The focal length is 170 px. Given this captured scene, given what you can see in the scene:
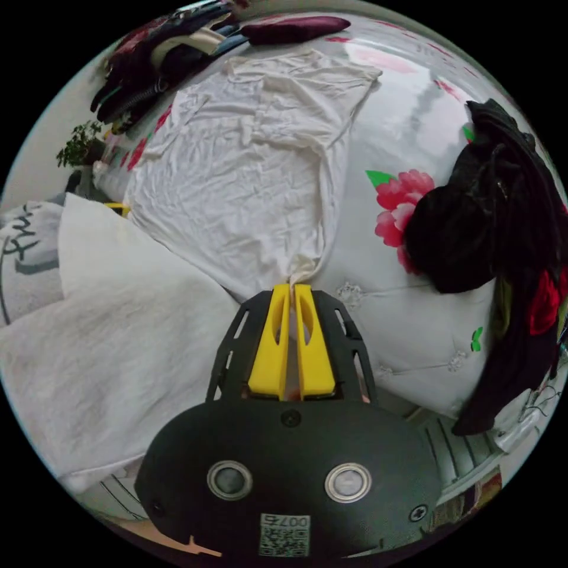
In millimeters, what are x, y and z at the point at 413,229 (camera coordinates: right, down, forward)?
(164, -78, 167)

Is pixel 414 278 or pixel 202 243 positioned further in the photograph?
pixel 202 243

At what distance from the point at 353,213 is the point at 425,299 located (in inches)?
6.23

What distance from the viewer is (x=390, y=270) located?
7.76 inches

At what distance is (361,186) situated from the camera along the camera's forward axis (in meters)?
0.194

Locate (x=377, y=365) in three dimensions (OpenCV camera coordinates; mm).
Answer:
(141, 114, 216)

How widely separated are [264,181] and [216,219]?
0.103m

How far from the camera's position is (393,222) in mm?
189

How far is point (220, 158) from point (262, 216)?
0.162 metres

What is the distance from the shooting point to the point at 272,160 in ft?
0.712

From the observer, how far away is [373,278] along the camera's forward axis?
0.671ft

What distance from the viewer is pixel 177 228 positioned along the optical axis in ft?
0.937

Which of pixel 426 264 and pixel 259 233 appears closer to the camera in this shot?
pixel 426 264

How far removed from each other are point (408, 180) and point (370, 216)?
0.298 feet

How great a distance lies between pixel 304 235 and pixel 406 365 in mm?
251

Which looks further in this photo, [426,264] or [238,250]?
[238,250]

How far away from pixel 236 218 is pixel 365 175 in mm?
205

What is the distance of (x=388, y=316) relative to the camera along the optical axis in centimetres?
20.3

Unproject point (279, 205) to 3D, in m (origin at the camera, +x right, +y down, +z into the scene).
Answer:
(-0.008, -0.122, 0.223)

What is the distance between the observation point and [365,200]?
0.643ft

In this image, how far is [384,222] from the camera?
193 mm
